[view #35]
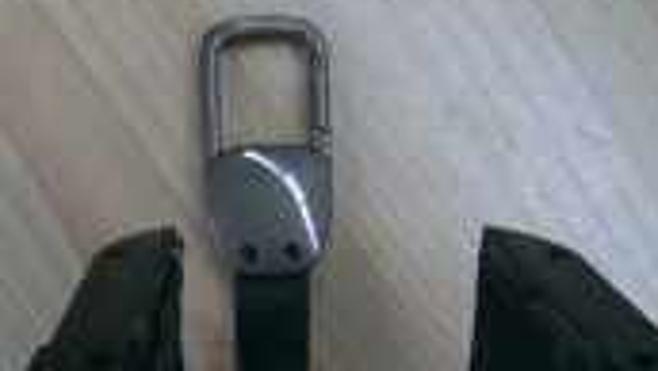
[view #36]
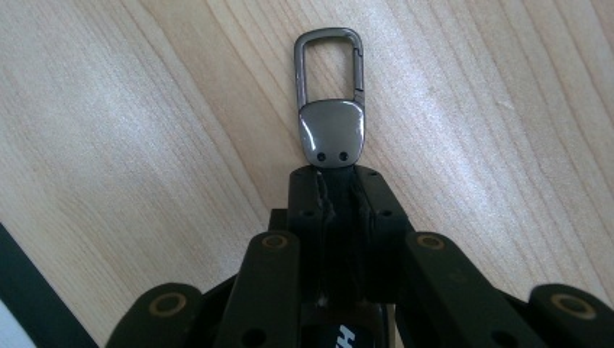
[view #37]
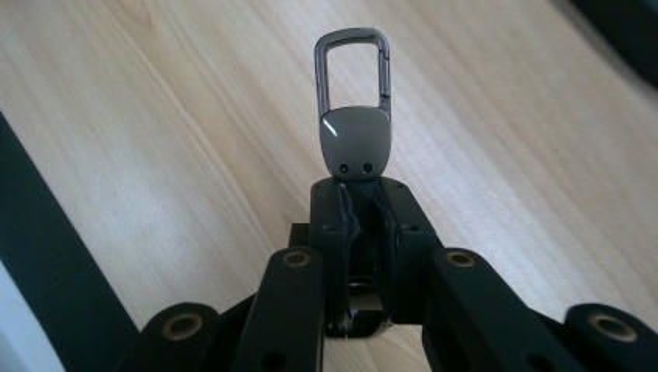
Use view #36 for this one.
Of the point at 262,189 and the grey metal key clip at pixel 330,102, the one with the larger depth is the point at 262,189.
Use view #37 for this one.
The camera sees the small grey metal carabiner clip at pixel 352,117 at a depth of 10.4 centimeters.
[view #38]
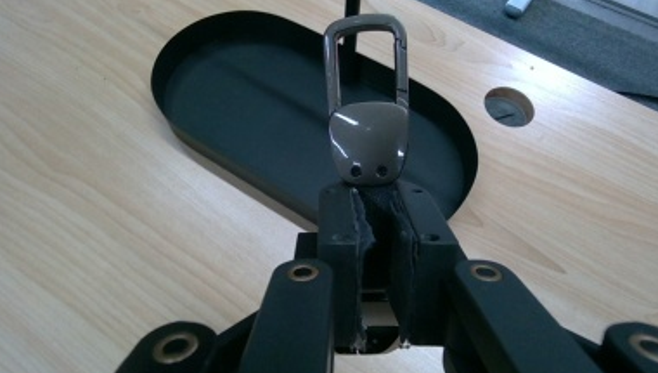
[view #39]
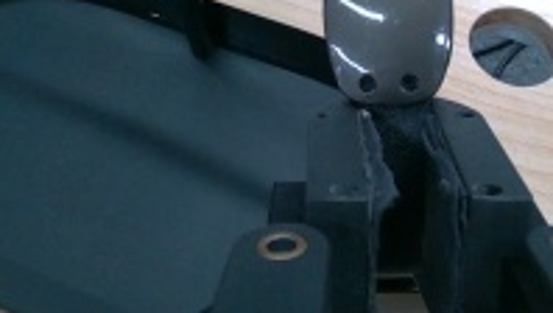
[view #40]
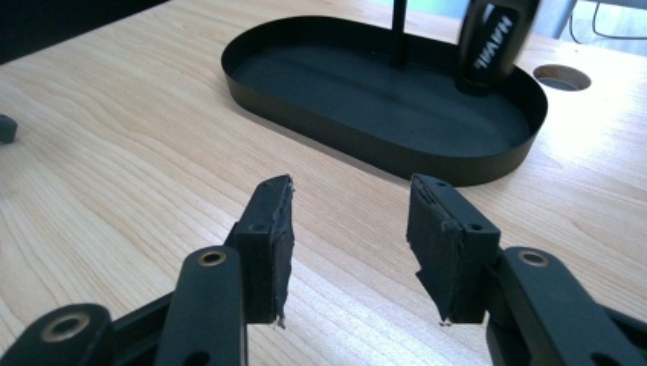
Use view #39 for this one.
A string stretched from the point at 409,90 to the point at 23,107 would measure 23.7 centimeters.
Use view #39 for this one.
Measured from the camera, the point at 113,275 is 26.5 centimeters away.
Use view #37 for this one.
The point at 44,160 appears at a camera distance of 19.0 centimeters.
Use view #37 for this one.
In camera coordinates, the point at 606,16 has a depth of 18.2 centimeters.
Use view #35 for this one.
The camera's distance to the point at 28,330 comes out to 13.8 centimeters.
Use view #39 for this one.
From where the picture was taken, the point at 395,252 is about 9.7 centimeters away.
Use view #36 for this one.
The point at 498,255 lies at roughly 11.2 centimeters from the camera.
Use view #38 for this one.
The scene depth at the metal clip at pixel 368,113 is 10.9 centimeters.
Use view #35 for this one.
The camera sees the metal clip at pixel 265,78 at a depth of 14.3 centimeters.
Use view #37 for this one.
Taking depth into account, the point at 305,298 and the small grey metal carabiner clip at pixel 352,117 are 6.1 centimeters apart.
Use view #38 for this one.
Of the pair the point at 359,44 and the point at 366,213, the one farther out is the point at 359,44.
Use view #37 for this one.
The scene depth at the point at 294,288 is 6.4 centimeters.
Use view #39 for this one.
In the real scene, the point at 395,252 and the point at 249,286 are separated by 3.7 centimeters, point to point.
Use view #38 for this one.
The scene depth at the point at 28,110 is 34.6 centimeters.
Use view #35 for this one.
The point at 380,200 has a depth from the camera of 14.3 centimeters.
